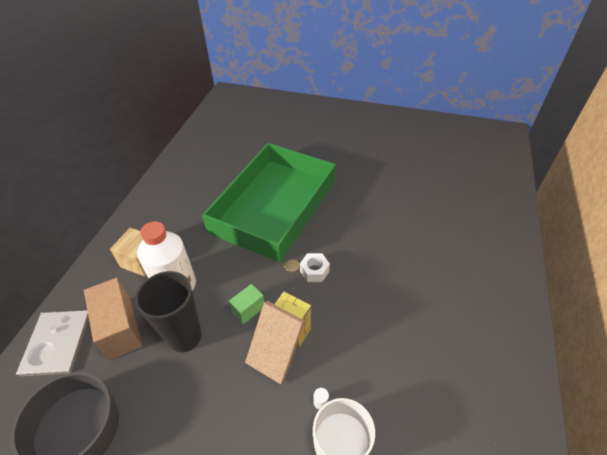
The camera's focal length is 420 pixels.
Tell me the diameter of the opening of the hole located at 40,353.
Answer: 3 cm.
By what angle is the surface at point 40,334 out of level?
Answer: 0°.
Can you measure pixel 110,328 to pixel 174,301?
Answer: 8 cm.
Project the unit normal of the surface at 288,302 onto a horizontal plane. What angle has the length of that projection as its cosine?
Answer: 90°.
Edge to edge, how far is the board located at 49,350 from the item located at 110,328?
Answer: 1 cm.
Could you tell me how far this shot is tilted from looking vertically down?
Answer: 41°.
